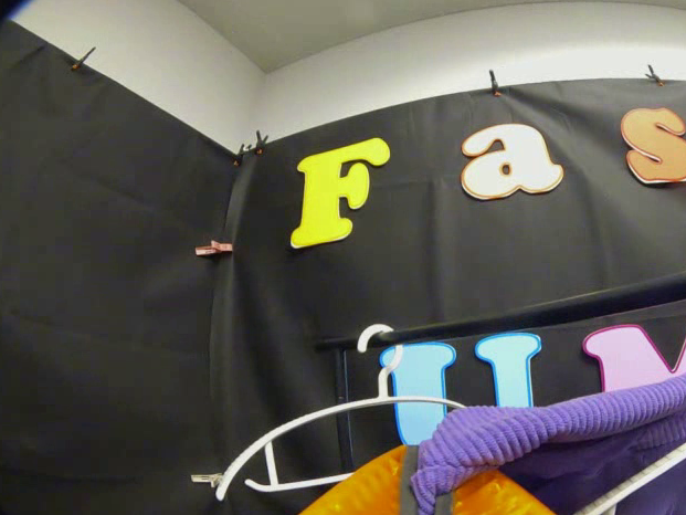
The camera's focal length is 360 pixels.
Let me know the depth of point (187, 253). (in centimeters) 94.5 cm
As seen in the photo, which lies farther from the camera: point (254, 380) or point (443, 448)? point (254, 380)
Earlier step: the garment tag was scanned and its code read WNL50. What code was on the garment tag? WNL50
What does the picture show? A clothes rail with a white hanger and some purple and orange items stands before a black backdrop decorated with colourful cut-out letters.
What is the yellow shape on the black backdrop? It is a cut-out letter F.
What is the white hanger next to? The white hanger is next to the purple ribbed fabric.
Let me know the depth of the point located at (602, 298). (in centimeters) 16.9 cm
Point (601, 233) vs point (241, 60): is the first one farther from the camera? no
